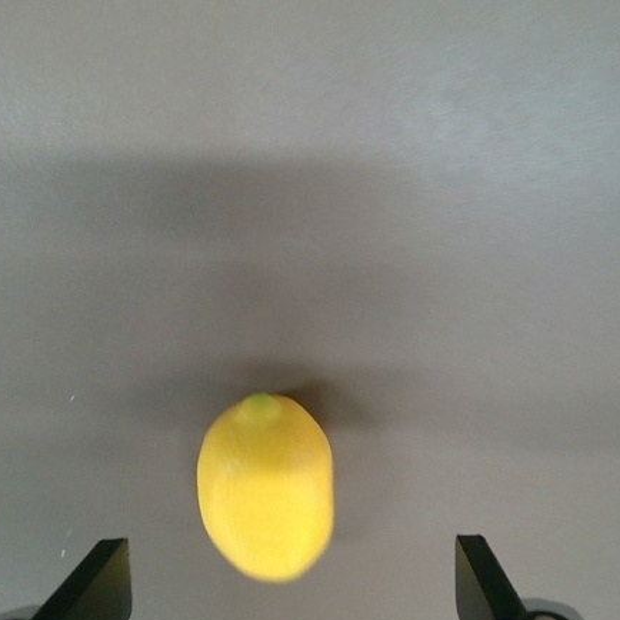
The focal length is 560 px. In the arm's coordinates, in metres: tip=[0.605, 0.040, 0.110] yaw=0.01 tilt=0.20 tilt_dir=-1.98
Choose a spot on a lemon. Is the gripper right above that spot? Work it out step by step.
Lemon: pixel (263, 477)
Going straight down, the gripper lands at: (317, 425)
Gap right in the picture: about -0.020 m
Gap up in the picture: about -0.013 m
Picture right, in the arm's axes = (cos(yaw), sin(yaw)) = (cos(0.01), sin(0.01)) = (1.000, 0.010)
Picture up, in the arm's axes = (-sin(yaw), cos(yaw)) = (-0.010, 1.000)
Move = gap right * picture right + gap up * picture up = -0.020 * (1.000, 0.010) + (-0.013) * (-0.010, 1.000) = (-0.020, -0.013) m
Target = tip + move = (0.605, 0.040) + (-0.020, -0.013) = (0.585, 0.027) m
Distance to move = sqrt((-0.020)^2 + (-0.013)^2) = 0.024 m
Lined up (within 0.02 m)? 0.024 >= 0.02, so no
